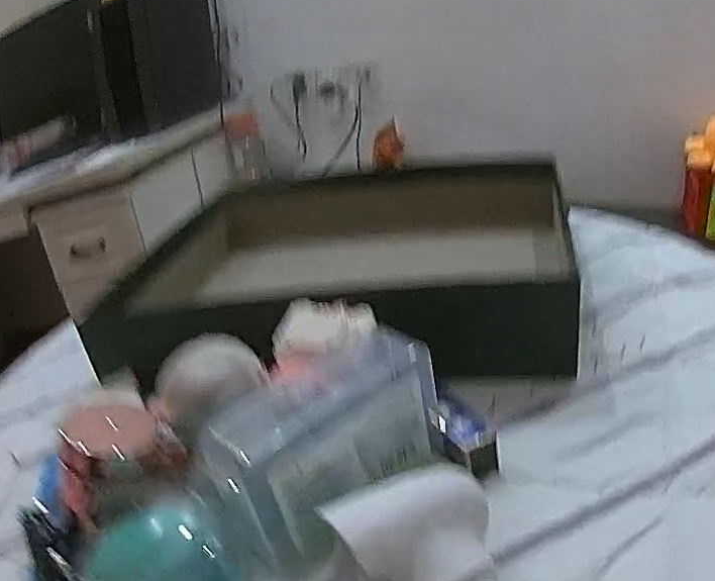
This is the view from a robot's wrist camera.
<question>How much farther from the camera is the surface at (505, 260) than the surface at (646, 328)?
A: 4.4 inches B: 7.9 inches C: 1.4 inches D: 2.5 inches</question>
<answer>A</answer>
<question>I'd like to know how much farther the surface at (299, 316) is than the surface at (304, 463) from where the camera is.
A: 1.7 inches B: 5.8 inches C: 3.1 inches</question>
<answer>C</answer>
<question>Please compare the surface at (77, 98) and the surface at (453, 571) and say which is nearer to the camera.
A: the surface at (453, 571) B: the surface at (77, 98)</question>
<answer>A</answer>
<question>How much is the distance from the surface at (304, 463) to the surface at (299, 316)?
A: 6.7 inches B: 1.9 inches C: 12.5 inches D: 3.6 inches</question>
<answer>D</answer>
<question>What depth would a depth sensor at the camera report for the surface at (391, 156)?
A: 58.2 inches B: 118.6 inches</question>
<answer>A</answer>
